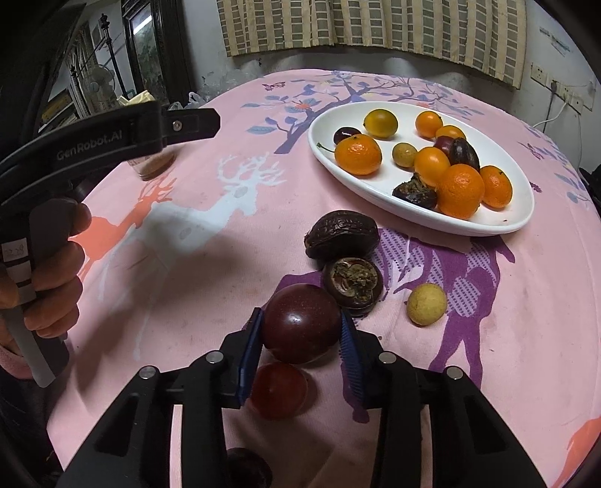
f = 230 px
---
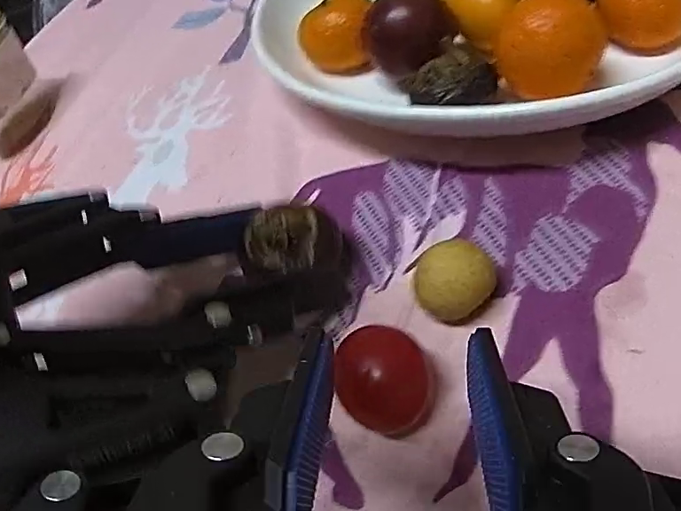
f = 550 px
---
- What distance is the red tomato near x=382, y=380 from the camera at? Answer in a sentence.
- The distance between the lens and the red tomato near x=382, y=380 is 14.4 cm.
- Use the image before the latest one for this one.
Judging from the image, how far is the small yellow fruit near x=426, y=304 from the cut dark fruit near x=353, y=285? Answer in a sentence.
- The estimated distance from the cut dark fruit near x=353, y=285 to the small yellow fruit near x=426, y=304 is 4.4 cm.
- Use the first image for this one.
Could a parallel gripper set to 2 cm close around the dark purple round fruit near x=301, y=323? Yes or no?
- no
